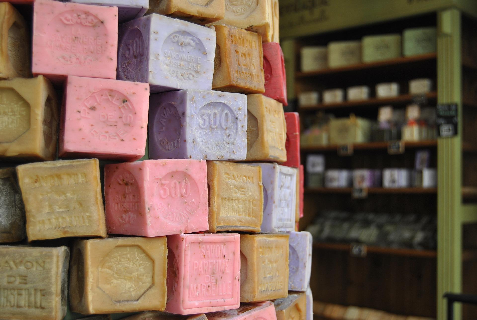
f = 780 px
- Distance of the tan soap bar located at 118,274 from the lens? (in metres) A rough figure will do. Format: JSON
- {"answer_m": 0.66}
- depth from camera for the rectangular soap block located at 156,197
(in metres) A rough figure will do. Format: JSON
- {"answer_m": 0.67}
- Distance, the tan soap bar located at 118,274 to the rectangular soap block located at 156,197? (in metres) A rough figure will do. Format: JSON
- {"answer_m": 0.07}
